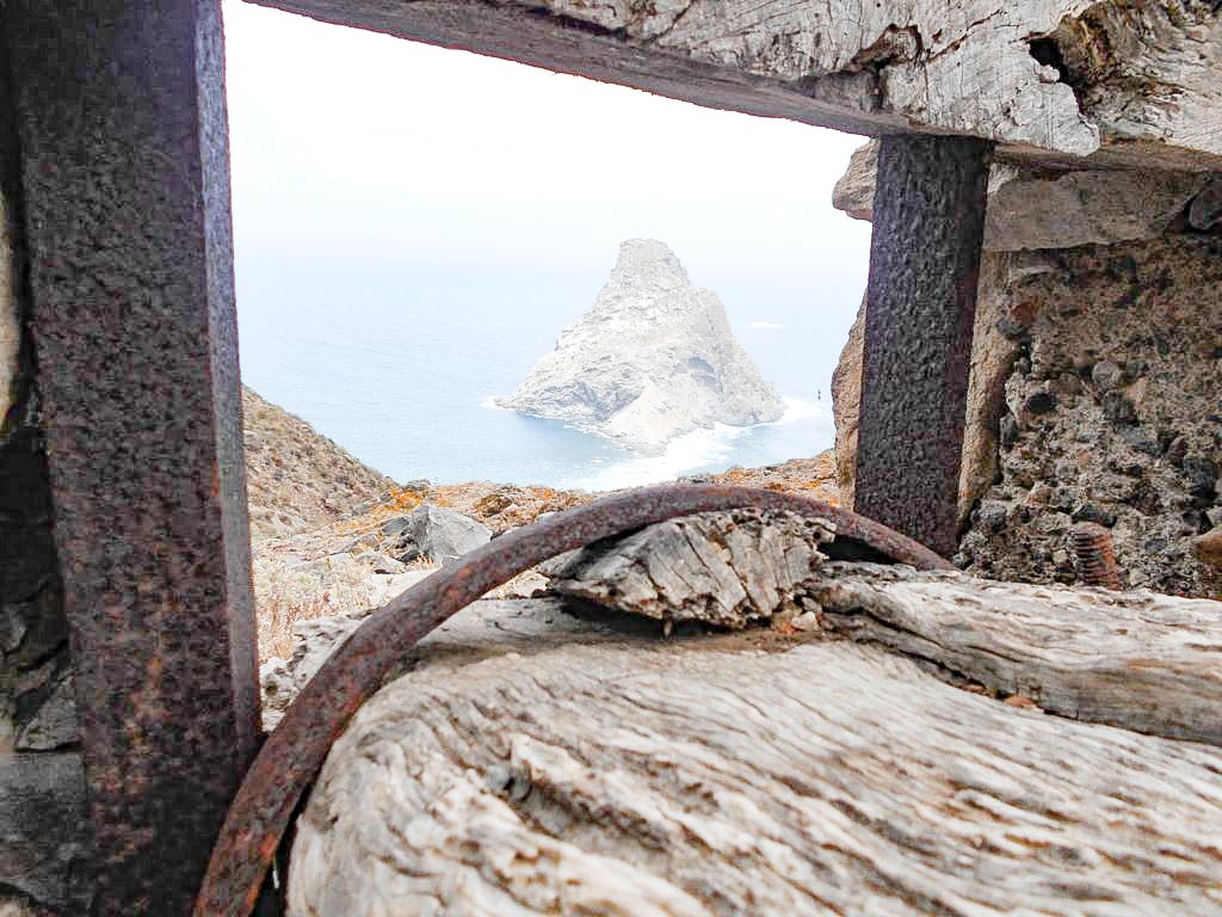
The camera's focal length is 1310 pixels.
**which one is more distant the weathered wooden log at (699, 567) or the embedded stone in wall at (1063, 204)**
The embedded stone in wall

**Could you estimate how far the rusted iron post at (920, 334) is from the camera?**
0.872m

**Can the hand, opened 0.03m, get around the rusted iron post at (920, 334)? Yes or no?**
No

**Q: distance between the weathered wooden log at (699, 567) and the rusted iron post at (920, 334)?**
0.252m

